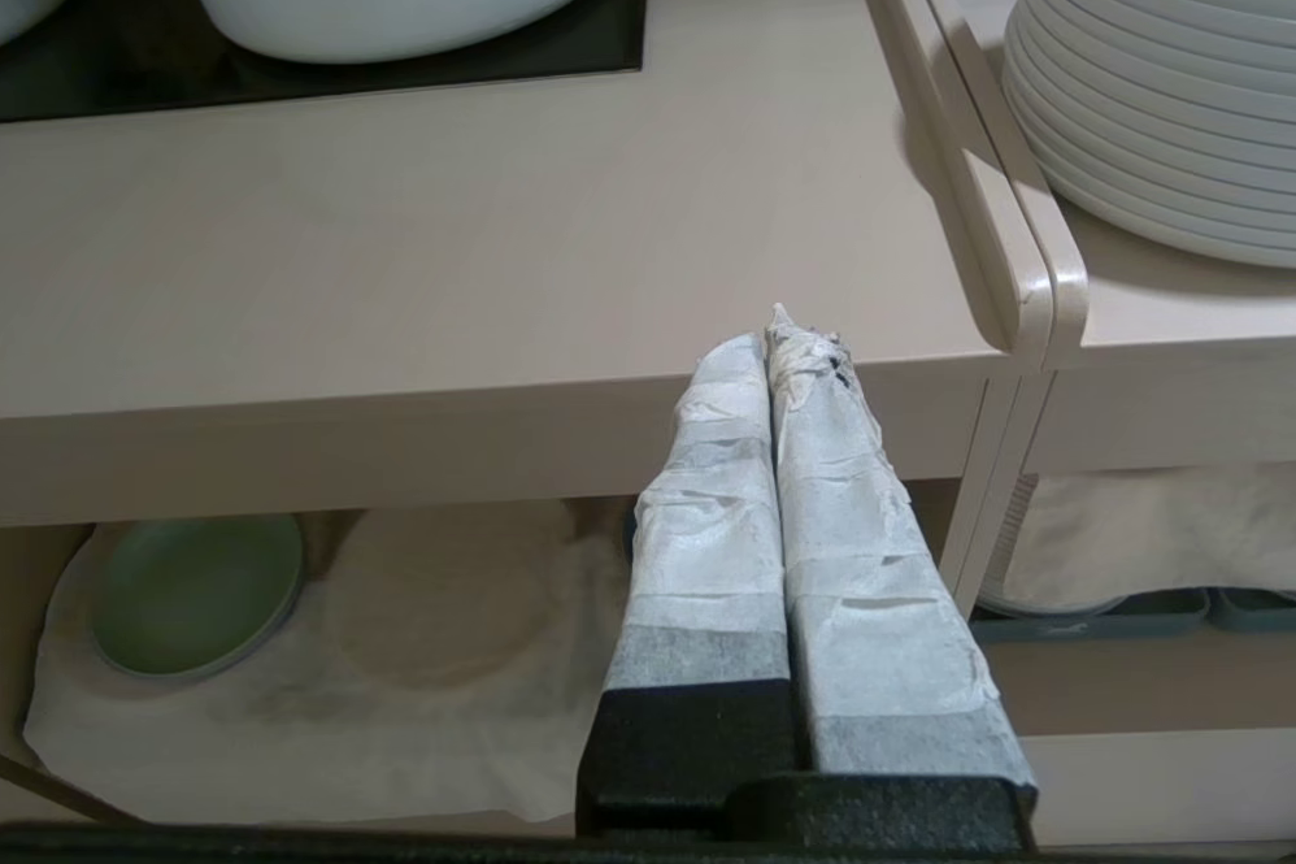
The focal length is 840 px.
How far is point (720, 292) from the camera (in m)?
0.371
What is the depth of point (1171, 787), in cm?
78.8
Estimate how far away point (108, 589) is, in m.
0.760
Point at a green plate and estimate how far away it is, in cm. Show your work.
Pixel: (194, 593)
Edge pixels: (91, 602), (300, 592)
Size in the image = sqrt((300 - 91)^2 + (602 - 592)^2) = 209 px
True size ≈ 19.6 cm
Distance from the camera = focal length * true size / size in the image = 840 * 19.6 / 209 = 78.8 cm
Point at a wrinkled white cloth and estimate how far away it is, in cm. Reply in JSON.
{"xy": [409, 710], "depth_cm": 69.9}
